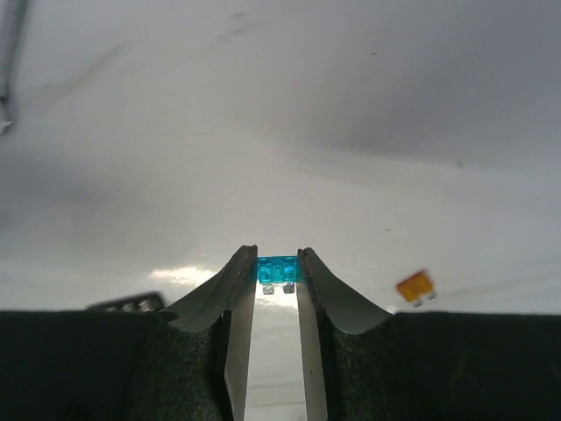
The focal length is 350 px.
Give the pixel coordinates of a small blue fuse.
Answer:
(277,270)

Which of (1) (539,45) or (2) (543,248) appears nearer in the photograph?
(1) (539,45)

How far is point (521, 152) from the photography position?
0.179 meters

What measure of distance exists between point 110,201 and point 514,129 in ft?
0.819

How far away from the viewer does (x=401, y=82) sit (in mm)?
181

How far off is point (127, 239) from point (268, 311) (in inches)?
4.43

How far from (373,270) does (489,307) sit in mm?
72

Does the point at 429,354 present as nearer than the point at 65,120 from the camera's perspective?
Yes

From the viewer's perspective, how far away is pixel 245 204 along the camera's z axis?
21.8 cm

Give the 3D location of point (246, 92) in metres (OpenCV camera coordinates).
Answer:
(-0.021, -0.069, 0.198)

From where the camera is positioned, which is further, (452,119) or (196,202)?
(196,202)

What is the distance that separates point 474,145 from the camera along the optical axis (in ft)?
0.600

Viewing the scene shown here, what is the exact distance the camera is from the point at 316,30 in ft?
0.595

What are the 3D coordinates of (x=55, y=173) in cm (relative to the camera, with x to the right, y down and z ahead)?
(-16.1, -2.8, 24.1)

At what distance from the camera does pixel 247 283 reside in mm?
102

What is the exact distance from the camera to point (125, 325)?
0.033 m

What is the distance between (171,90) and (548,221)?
0.228 m

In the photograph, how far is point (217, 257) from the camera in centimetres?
23.3
